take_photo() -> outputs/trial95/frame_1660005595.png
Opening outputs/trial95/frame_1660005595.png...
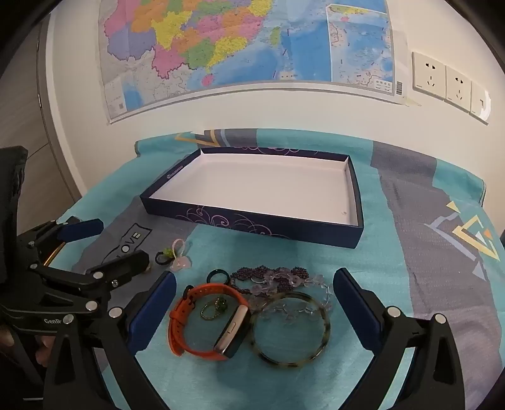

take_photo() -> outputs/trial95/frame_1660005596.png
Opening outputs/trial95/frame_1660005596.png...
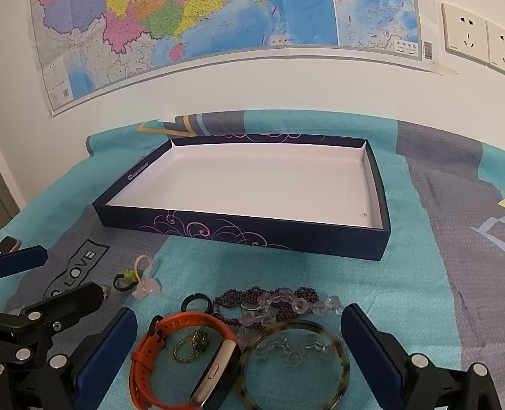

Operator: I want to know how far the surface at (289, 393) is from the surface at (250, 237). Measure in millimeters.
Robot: 123 millimeters.
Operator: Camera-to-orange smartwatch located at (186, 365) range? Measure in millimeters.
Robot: 126 millimeters.
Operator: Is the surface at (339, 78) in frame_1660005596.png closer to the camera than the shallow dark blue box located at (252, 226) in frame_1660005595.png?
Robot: No.
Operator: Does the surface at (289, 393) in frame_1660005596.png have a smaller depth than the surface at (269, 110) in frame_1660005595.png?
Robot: Yes.
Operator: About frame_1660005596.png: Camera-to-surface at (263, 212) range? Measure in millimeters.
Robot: 243 millimeters.
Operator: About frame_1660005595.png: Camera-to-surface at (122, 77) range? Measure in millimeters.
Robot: 401 millimeters.
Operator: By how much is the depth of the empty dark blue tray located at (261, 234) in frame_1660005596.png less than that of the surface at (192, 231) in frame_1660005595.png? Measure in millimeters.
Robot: 37 millimeters.
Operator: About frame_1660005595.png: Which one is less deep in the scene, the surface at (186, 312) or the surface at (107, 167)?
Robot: The surface at (186, 312).
